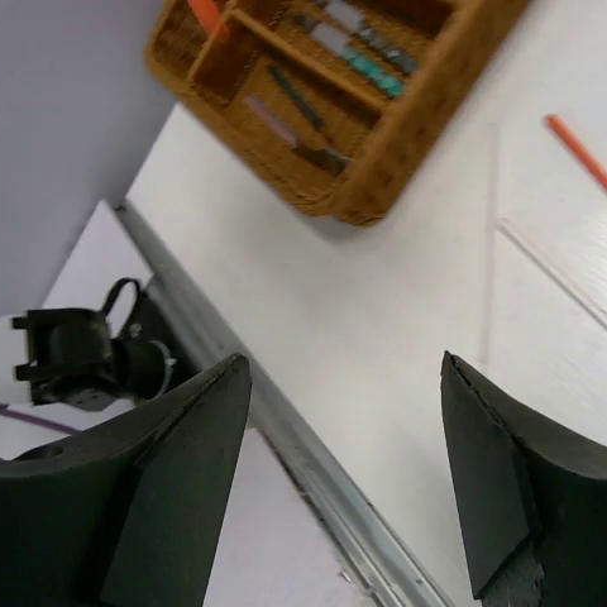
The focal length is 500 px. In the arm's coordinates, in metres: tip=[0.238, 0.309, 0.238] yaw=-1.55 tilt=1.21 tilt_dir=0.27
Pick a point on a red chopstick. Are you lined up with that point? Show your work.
Red chopstick: at (555, 123)
Going straight down, the gripper lands at: (536, 406)
Gap right in the picture ≈ 0.031 m
Gap up in the picture ≈ 0.200 m
Picture right, in the arm's axes = (cos(yaw), sin(yaw)) = (cos(-1.55), sin(-1.55)) = (0.021, -1.000)
Picture up, in the arm's axes = (-sin(yaw), cos(yaw)) = (1.000, 0.021)
Move = gap right × picture right + gap up × picture up = 0.031 × (0.021, -1.000) + 0.200 × (1.000, 0.021) = (0.201, -0.027) m
New position = tip + move = (0.238, 0.309) + (0.201, -0.027) = (0.439, 0.282) m
Distance to move = √(0.201² + (-0.027)²) = 0.203 m
Lined up (within 0.02 m)? 0.203 ≥ 0.02, so no
